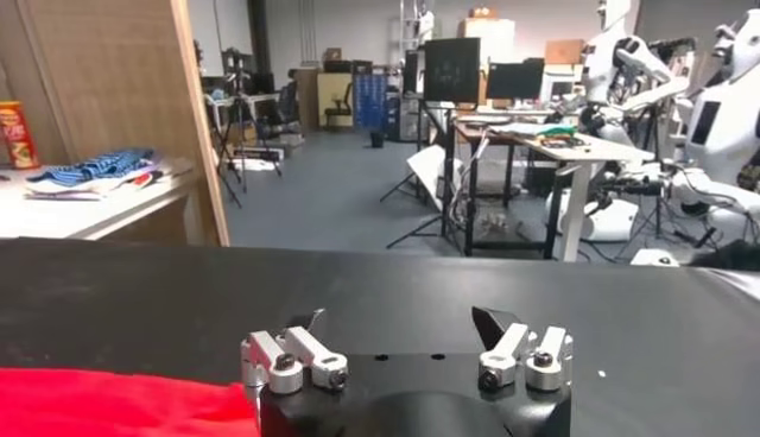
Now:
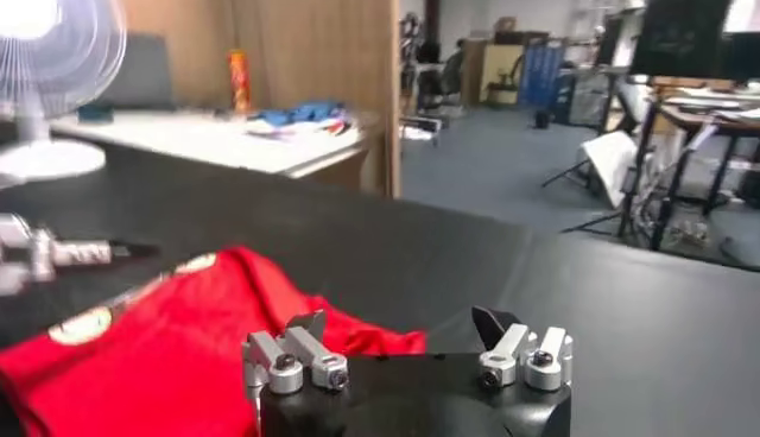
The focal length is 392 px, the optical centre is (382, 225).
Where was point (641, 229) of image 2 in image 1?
[458, 226]
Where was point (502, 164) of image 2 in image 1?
[344, 185]
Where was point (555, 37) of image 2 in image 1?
[377, 65]
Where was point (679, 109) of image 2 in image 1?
[466, 126]
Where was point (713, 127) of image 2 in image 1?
[487, 140]
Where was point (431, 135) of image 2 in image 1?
[274, 165]
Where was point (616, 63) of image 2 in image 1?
[418, 90]
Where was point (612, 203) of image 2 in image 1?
[437, 207]
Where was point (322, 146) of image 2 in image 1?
[128, 200]
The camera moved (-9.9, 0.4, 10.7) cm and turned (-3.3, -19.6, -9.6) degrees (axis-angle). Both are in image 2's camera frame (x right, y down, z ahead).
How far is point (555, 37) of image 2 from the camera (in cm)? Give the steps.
Same point in image 1: (377, 65)
Lens distortion: small
With the camera's turn undone = (377, 65) rotated by (3.3, 19.6, 9.6) degrees = (550, 39)
Shift in x = 550 - 555 = -5 px, too small to triangulate
Depth by eye ≈ 629.8 cm
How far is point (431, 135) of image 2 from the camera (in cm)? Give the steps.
Same point in image 1: (274, 165)
Lens distortion: small
With the camera's turn undone = (274, 165) rotated by (3.3, 19.6, 9.6) degrees = (423, 138)
Shift in x = 423 - 431 = -8 px, too small to triangulate
Depth by eye ≈ 462.0 cm
